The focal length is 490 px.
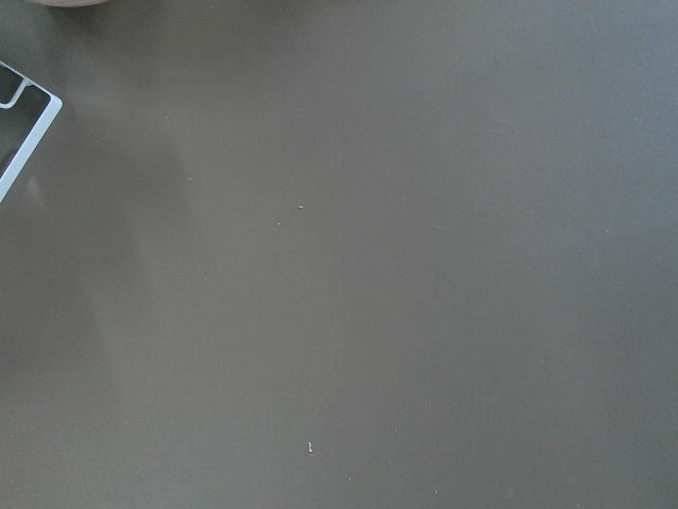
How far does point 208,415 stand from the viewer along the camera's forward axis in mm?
384

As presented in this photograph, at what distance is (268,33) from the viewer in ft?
1.258

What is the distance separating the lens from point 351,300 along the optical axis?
0.387m

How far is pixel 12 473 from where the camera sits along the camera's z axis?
1.240 feet

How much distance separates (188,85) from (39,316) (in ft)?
0.694

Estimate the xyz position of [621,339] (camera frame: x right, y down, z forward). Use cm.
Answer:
(22.6, 6.6, 39.5)

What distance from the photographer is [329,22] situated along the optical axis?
0.385 metres

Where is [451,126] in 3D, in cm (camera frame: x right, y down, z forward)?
(8.9, -10.3, 38.9)

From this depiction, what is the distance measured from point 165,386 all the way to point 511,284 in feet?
0.927

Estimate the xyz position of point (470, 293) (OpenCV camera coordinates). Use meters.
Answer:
(0.104, 0.028, 0.391)

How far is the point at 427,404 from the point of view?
39.0cm

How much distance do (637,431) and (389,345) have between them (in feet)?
0.701

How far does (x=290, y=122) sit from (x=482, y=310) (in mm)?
211

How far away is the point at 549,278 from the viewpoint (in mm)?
393

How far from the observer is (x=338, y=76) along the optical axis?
0.386 metres

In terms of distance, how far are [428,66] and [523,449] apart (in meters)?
0.313

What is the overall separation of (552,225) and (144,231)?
1.052ft

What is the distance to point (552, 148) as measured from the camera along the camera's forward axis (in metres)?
0.392
